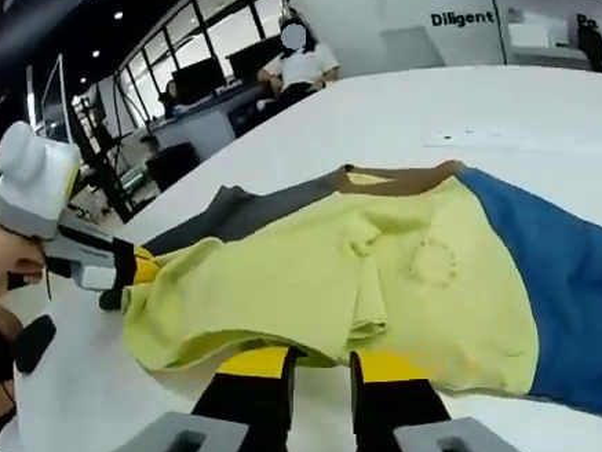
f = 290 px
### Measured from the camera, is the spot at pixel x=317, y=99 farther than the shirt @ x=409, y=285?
yes

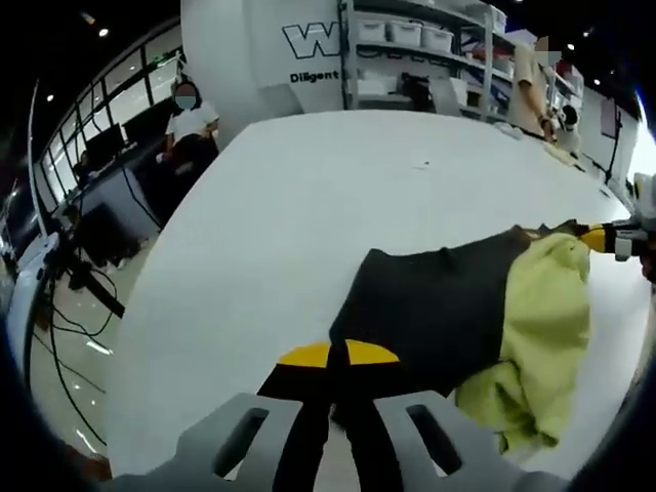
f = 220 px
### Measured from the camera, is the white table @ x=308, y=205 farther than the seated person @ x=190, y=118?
no

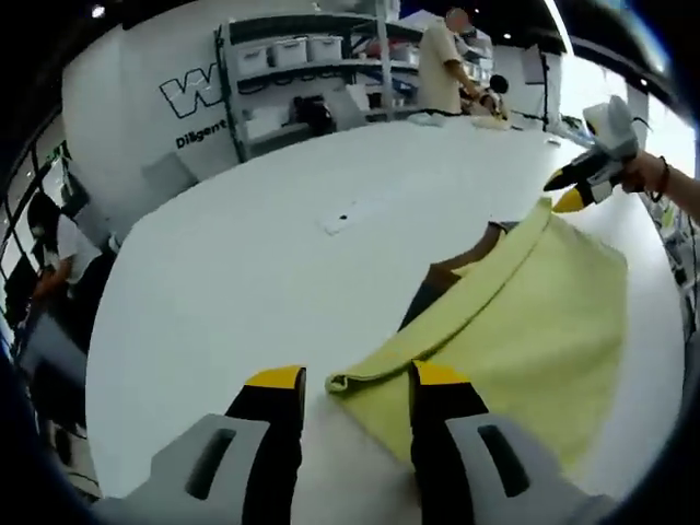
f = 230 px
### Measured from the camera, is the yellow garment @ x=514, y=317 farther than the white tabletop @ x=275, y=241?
no

